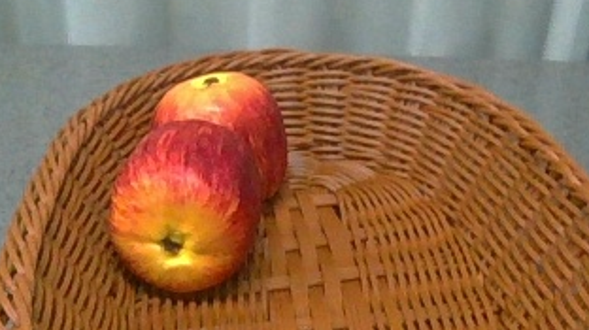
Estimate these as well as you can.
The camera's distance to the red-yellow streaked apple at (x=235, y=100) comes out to 37.1 cm.
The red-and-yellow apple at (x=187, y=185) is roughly 6.4 cm across.
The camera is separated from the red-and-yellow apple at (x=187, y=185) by 30.7 cm.
